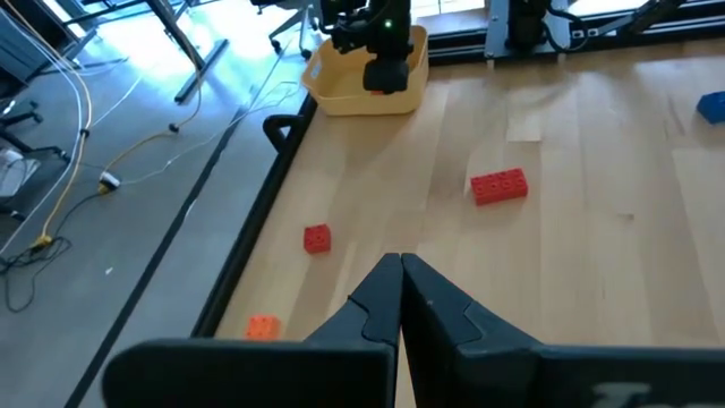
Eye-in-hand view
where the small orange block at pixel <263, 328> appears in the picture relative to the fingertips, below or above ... below
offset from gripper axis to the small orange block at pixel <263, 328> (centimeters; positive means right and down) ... [-13.4, 23.1]
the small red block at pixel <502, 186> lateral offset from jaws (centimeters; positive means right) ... 16.0
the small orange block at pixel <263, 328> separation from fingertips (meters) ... 0.379
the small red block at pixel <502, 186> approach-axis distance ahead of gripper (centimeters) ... 34.6
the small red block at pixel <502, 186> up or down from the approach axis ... down
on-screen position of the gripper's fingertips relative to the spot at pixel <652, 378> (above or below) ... above
